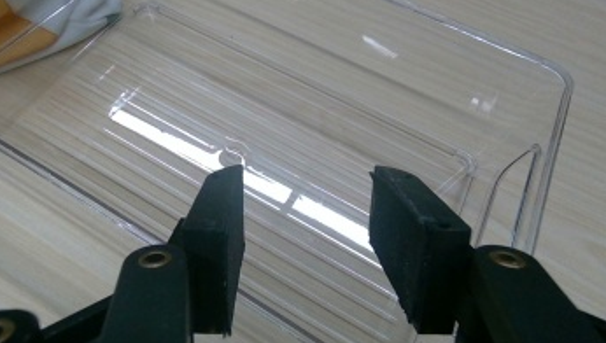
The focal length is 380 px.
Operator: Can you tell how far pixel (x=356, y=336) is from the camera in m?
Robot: 0.183
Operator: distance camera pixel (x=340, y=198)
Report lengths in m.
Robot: 0.217
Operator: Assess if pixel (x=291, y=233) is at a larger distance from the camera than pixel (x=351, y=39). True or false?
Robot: False.
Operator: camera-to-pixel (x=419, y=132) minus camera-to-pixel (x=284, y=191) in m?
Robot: 0.032
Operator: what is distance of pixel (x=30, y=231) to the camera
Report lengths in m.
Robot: 0.185
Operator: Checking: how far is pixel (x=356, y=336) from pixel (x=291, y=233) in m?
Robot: 0.059
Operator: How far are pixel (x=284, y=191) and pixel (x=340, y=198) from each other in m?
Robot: 0.032
